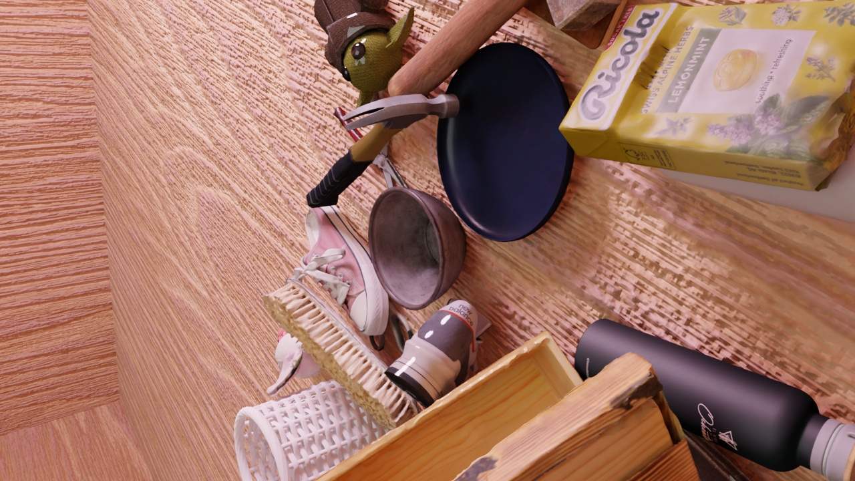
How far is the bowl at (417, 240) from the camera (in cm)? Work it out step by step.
Edge pixels: (415, 189), (415, 310)
Real size: about 14.4 cm
Apparent size = 310 - 189 = 121 px
Focal length: about 610 px
Distance = focal length * real size / apparent size = 610 * 14.4 / 121 = 72.6 cm
